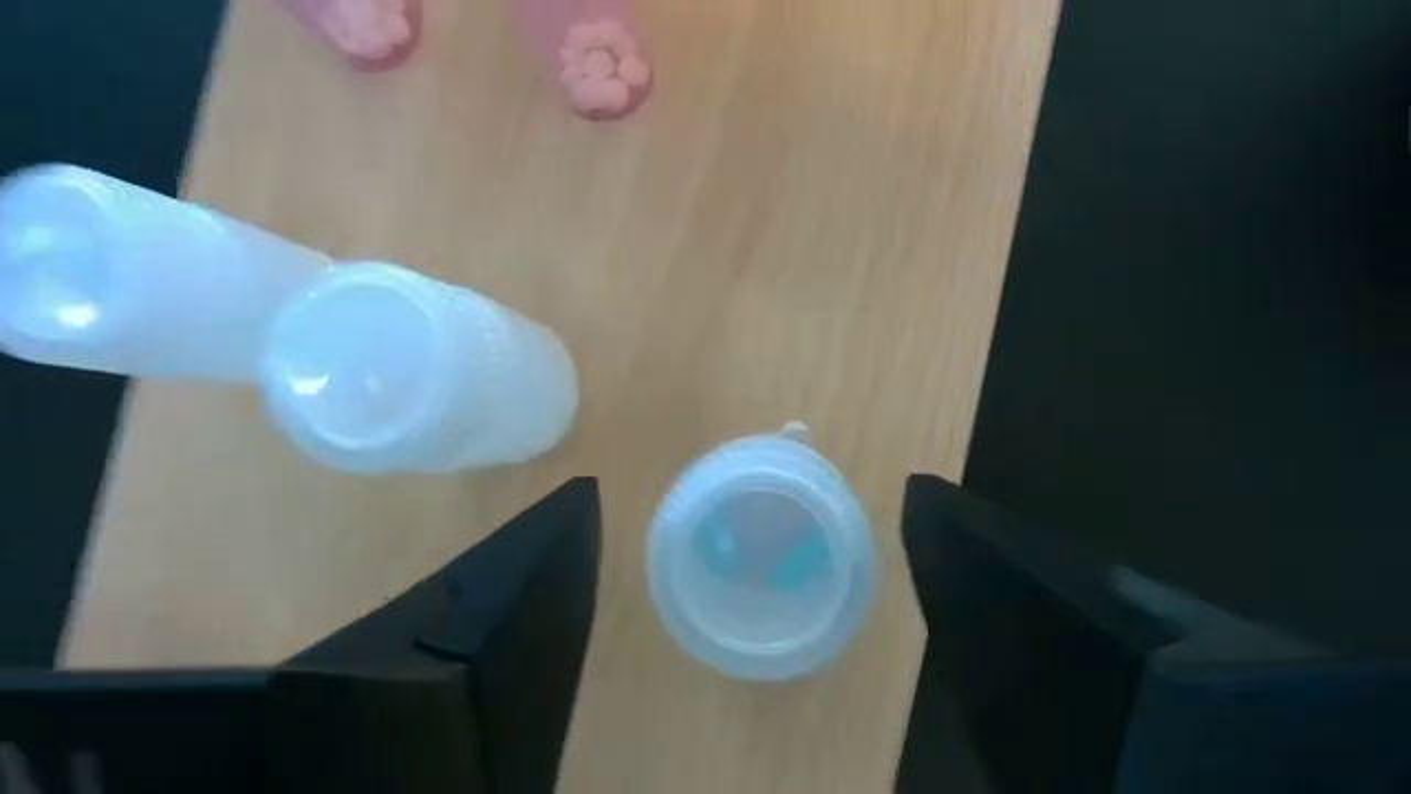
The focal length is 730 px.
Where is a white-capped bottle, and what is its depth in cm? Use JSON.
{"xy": [148, 283], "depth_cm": 12.0}
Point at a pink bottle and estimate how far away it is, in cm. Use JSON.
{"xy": [580, 31], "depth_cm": 16.8}
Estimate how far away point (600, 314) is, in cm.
17.1
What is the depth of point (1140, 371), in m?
0.18
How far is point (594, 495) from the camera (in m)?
0.10
